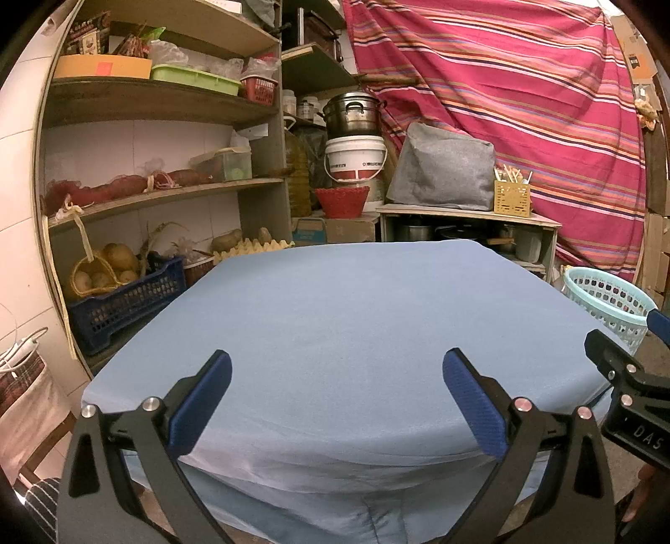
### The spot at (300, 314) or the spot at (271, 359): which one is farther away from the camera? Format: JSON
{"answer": "spot at (300, 314)"}

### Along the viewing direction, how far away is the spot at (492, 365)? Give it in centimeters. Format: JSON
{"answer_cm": 22.2}

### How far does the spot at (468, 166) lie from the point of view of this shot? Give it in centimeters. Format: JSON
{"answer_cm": 87.2}

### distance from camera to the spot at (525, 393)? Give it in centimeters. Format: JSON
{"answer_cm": 17.4}

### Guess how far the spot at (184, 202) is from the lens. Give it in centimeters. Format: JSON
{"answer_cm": 80.9}

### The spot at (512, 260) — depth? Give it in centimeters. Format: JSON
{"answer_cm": 91.6}

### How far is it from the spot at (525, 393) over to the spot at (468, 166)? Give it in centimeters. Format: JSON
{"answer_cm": 95.5}

